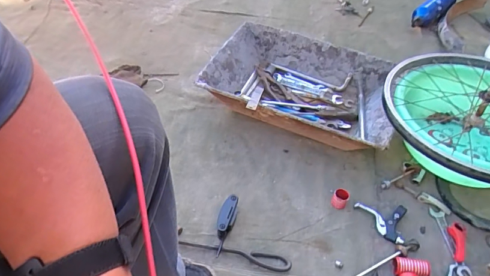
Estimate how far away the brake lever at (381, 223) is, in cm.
77.1
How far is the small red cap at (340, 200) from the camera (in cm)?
80.1
